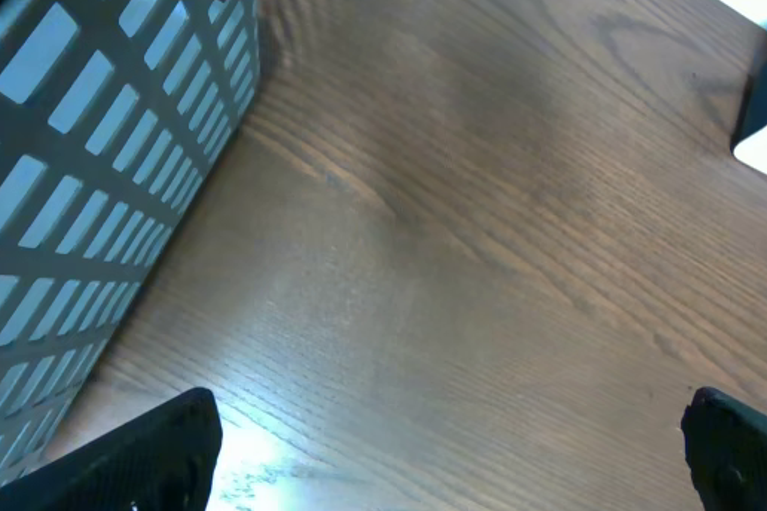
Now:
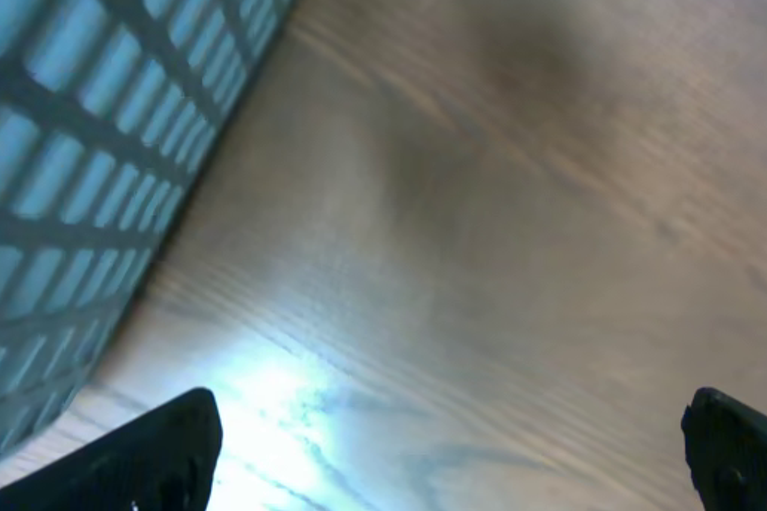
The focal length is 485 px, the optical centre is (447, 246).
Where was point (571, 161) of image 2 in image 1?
[500, 244]
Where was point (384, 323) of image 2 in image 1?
[328, 396]
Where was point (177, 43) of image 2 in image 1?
[139, 181]
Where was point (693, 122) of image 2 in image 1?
[608, 208]
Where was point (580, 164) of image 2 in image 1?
[508, 247]
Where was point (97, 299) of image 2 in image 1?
[53, 392]
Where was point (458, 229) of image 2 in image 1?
[398, 308]
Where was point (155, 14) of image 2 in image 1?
[121, 169]
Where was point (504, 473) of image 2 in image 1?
out of view
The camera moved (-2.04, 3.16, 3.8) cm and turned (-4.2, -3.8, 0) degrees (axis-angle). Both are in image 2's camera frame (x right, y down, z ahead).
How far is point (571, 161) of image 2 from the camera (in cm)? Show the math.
Same point in image 1: (500, 244)
Lens distortion: small
Without the rotation = (500, 244) rotated by (4.2, 3.8, 0) degrees = (533, 208)
Disparity in y = 208 − 161 = 47 px
Pixels from centre = 208 − 246 = -38 px
Depth = (focal length × move down − pixels from centre × move ahead) ÷ disparity = (485 × 3.16 − (-38) × 3.8) ÷ 47 = (1532.6 − (-144.4)) ÷ 47 = 1677 ÷ 47 = 35.7 cm
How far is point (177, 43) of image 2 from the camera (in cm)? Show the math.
Same point in image 1: (139, 181)
Lens distortion: small
Without the rotation = (139, 181) rotated by (4.2, 3.8, 0) degrees = (179, 148)
Disparity in y = 148 − 43 = 105 px
Pixels from centre = 148 − 246 = -98 px
Depth = (focal length × move down − pixels from centre × move ahead) ÷ disparity = (485 × 3.16 − (-98) × 3.8) ÷ 105 = (1532.6 − (-372.4)) ÷ 105 = 1905 ÷ 105 = 18.1 cm
